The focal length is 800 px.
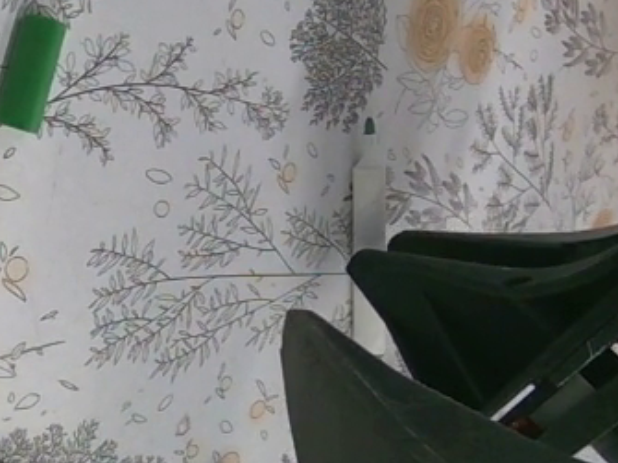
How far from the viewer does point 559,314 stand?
0.878 ft

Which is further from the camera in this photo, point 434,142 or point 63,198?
point 434,142

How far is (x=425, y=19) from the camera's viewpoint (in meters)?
0.345

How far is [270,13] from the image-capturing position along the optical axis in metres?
0.272

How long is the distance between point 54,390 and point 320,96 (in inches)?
5.72

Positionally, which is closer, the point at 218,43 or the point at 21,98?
the point at 21,98

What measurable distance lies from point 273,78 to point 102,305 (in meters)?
0.100

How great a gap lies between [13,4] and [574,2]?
1.090 ft

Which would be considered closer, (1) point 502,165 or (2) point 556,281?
(2) point 556,281

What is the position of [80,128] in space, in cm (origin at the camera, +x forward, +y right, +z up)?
(22.3, -6.6, 3.0)

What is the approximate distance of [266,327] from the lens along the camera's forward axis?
0.315 meters

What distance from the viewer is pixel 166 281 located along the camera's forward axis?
26.6 cm

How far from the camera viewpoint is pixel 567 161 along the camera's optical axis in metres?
0.491

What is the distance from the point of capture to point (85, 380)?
0.249 metres

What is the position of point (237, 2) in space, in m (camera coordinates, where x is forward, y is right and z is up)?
(0.259, -0.024, 0.075)

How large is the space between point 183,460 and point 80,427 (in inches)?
2.25

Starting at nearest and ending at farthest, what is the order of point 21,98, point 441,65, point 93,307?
point 21,98 → point 93,307 → point 441,65

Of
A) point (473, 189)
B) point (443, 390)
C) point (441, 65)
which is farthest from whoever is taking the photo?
point (473, 189)

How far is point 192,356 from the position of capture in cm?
28.6

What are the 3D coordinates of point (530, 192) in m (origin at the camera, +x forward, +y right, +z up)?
(0.465, 0.117, 0.021)

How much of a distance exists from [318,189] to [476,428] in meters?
0.226

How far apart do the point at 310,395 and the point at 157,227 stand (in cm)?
13.8

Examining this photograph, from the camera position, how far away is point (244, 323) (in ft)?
0.995
